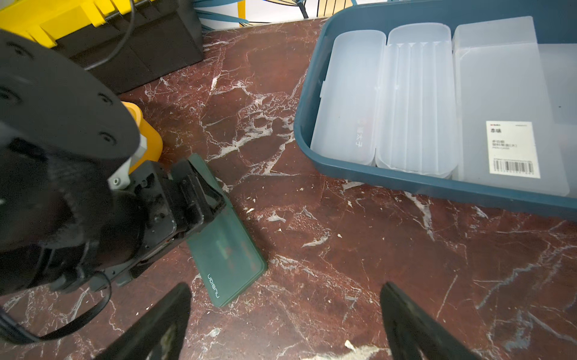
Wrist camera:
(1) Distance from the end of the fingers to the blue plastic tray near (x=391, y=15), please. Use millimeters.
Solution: Distance is 361 millimeters.
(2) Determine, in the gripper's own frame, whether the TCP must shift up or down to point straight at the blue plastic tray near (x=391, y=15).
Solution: In the gripper frame, the vertical direction toward the blue plastic tray near (x=391, y=15) is up.
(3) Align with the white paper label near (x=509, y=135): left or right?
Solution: Right, I think.
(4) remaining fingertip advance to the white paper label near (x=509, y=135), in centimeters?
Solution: Roughly 12.6 centimeters.
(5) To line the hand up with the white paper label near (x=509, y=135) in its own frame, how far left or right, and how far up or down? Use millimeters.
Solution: Move the gripper 212 millimeters to the right and 35 millimeters up.
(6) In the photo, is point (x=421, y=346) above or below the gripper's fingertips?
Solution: Point (x=421, y=346) appears below the gripper's fingertips in the photo.
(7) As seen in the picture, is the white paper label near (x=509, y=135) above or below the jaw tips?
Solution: The white paper label near (x=509, y=135) appears above the jaw tips in the picture.
